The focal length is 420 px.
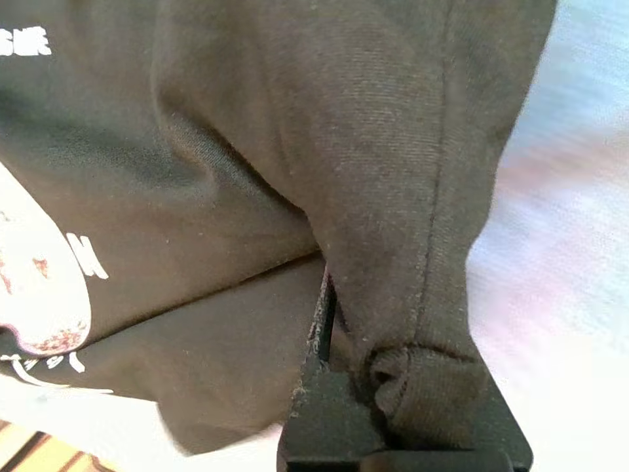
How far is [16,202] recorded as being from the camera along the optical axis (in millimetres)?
179

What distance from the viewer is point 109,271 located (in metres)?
0.18

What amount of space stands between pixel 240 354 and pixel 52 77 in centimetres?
11.5

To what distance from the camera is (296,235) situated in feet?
0.43

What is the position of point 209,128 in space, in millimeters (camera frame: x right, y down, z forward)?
(-30, -31, 125)

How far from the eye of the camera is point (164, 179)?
0.14m

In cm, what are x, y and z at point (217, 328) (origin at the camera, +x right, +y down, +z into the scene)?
(-3.7, 3.5, 16.4)

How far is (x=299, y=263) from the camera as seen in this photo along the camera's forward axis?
142 millimetres

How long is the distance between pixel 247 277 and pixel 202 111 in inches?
2.38

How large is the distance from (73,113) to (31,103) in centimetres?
1.9

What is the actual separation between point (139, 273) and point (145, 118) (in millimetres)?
63

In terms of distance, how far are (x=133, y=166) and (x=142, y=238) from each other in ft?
0.09

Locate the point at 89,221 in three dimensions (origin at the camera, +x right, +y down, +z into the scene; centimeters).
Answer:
(-8.5, -0.5, 16.5)

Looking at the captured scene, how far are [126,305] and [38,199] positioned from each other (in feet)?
0.17

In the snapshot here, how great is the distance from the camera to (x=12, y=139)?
16.0 centimetres

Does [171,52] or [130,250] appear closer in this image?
[171,52]

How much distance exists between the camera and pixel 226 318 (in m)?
0.16

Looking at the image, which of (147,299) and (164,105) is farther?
(147,299)

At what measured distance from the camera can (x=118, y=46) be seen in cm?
13.0

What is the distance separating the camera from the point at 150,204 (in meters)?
0.14
